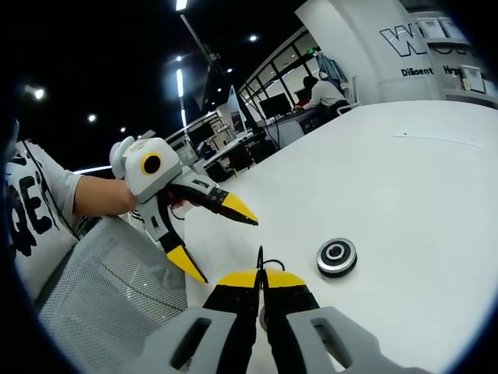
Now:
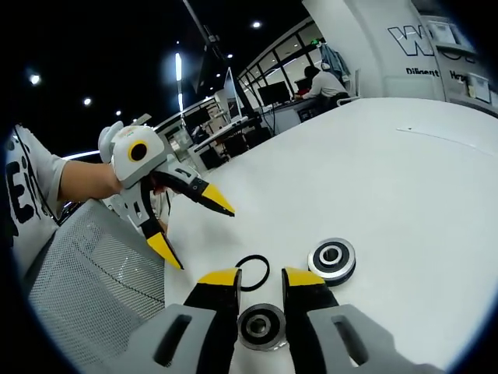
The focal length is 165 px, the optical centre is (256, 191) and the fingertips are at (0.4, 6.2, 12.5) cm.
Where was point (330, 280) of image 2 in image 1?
[335, 272]
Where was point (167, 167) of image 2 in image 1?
[183, 179]
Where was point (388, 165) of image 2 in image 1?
[385, 171]
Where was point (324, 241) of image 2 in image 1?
[329, 240]
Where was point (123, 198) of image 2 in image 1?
[139, 213]
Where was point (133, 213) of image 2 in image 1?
[151, 227]
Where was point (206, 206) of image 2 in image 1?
[227, 217]
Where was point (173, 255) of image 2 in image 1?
[195, 268]
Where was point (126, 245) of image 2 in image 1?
[145, 259]
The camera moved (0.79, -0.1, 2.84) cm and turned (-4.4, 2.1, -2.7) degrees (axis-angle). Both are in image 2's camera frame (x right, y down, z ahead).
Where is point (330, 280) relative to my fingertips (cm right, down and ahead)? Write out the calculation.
Same point in image 1: (335, 272)
Lens distortion: noticeable, but triangulation still works here
With the camera's turn undone = (335, 272) rotated by (4.4, -2.1, 2.7) degrees = (322, 259)
Disparity in y = 259 − 280 = -21 px
Pixels from centre = 259 − 191 = 68 px
Depth = (focal length × move down − pixels from centre × move ahead) / disparity = (165 × (-0.1) − 68 × 2.84) / (-21) = (-16.5 − 193.12) / (-21) = -209.62 / (-21) = 10.0 cm
Right of the camera ≈ 5.5 cm
Down from the camera ≈ 6.6 cm
From the fingertips = (right, down, depth) − fingertips = (5.5, 6.6, 10.0) − (0.4, 6.2, 12.5) = (5.1, 0.4, -2.5) cm
Would closing now pinch that exact spot? no
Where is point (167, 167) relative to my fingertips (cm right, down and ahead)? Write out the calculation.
Same point in image 1: (183, 179)
Lens distortion: too large to triangulate
Depth by eye ≈ 20.5 cm
Right of the camera ≈ -12.4 cm
Down from the camera ≈ -3.3 cm
From the fingertips = (right, down, depth) − fingertips = (-12.4, -3.3, 20.5) − (0.4, 6.2, 12.5) = (-12.8, -9.5, 8.0) cm
Would closing now pinch that exact spot? no
